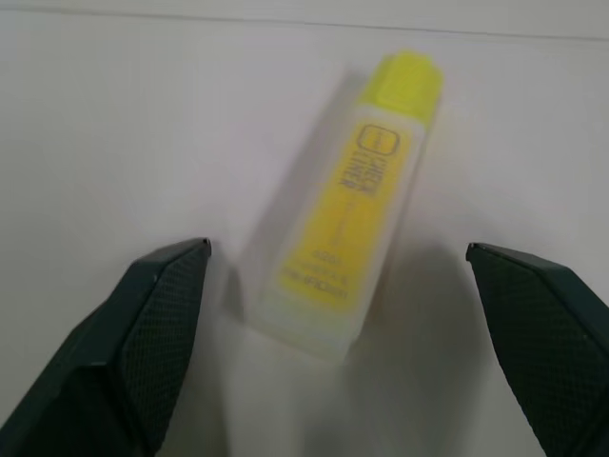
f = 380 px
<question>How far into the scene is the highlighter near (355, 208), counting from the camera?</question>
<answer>Somewhere near 94 mm.</answer>
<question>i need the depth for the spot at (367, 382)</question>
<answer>Roughly 91 mm from the viewpoint.</answer>
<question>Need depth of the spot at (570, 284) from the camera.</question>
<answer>Looks like 68 mm.</answer>
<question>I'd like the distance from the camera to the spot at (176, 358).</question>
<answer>About 74 mm from the camera.</answer>
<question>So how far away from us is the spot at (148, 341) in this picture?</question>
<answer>It's 63 mm away.</answer>
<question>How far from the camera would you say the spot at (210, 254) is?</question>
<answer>It's 101 mm away.</answer>
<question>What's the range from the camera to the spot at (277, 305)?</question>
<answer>Close to 84 mm.</answer>
